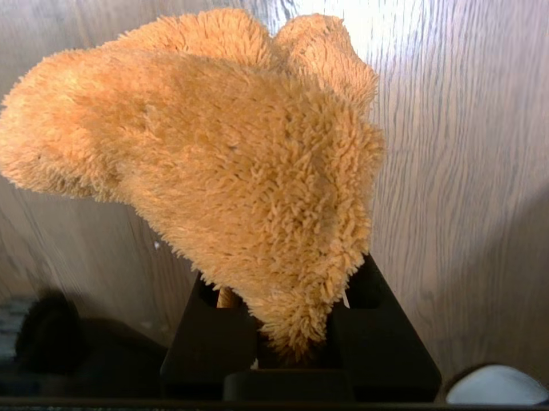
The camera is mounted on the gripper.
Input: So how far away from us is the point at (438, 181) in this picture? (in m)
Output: approx. 0.455 meters
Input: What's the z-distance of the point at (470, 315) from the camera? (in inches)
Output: approx. 21.2 inches
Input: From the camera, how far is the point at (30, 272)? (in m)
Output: approx. 0.508 meters
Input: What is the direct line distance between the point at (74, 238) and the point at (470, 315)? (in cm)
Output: approx. 56.6 centimeters
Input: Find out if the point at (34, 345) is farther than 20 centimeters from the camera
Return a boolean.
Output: true
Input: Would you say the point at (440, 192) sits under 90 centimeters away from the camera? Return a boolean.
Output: true
